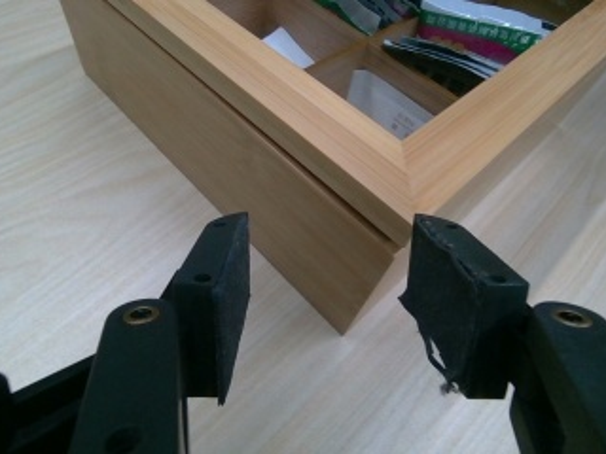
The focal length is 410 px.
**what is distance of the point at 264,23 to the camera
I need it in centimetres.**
about 22.4 cm

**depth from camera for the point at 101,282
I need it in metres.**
about 0.185 m

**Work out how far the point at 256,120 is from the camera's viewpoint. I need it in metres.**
about 0.140 m

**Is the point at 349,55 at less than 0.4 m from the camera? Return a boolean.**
true

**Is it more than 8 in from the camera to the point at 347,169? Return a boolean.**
false

